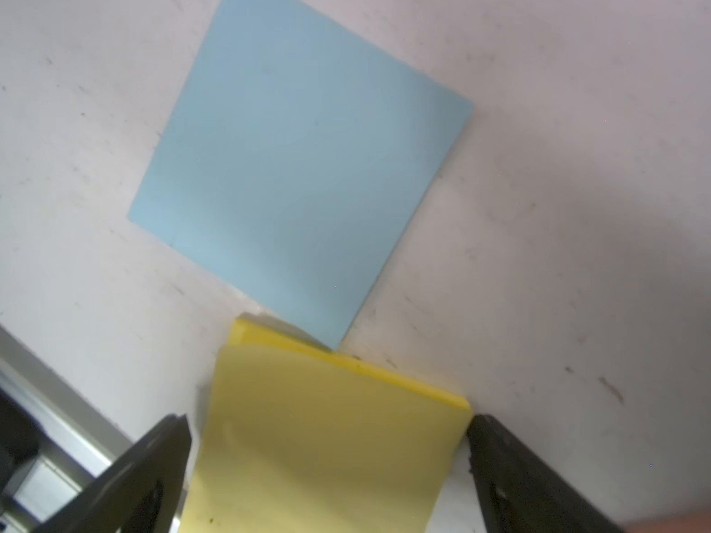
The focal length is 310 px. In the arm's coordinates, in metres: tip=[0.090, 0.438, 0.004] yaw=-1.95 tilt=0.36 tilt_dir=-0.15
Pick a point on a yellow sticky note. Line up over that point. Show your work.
Yellow sticky note: pixel (325, 459)
Where the gripper would land: (321, 433)
Gap right in the picture ~ 0.001 m
Gap up in the picture ~ -0.003 m
Picture right, in the arm's axes = (cos(yaw), sin(yaw)) = (cos(-1.95), sin(-1.95)) = (-0.370, -0.929)
Picture up, in the arm's axes = (-sin(yaw), cos(yaw)) = (0.929, -0.370)
Move = gap right * picture right + gap up * picture up = 0.001 * (-0.370, -0.929) + (-0.003) * (0.929, -0.370) = (-0.003, 0.000) m
Target = tip + move = (0.090, 0.438) + (-0.003, 0.000) = (0.087, 0.438) m
Distance to move = sqrt((-0.003)**2 + 0.000**2) = 0.003 m
Lined up before the move (within 0.02 m)? 0.003 < 0.02, so yes
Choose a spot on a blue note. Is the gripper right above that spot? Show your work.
Blue note: pixel (296, 175)
Where the gripper would land: (321, 433)
Gap right in the picture ~ -0.008 m
Gap up in the picture ~ 0.073 m
Picture right, in the arm's axes = (cos(yaw), sin(yaw)) = (cos(-1.95), sin(-1.95)) = (-0.370, -0.929)
Picture up, in the arm's axes = (-sin(yaw), cos(yaw)) = (0.929, -0.370)
Move = gap right * picture right + gap up * picture up = -0.008 * (-0.370, -0.929) + 0.073 * (0.929, -0.370) = (0.071, -0.020) m
Target = tip + move = (0.090, 0.438) + (0.071, -0.020) = (0.161, 0.418) m
Distance to move = sqrt(0.071**2 + (-0.020)**2) = 0.074 m
Lined up (within 0.02 m)? 0.074 >= 0.02, so no
